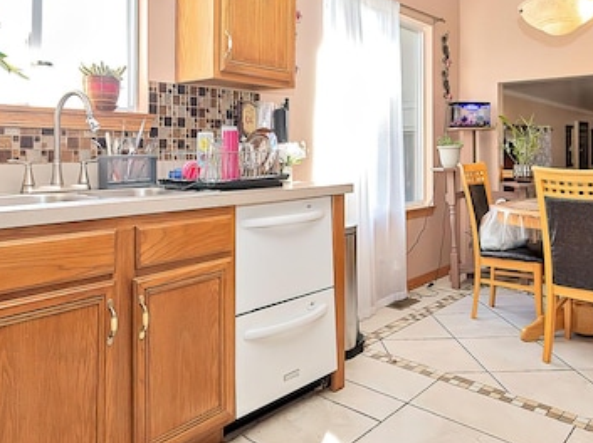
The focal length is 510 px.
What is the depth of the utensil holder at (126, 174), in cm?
216.2
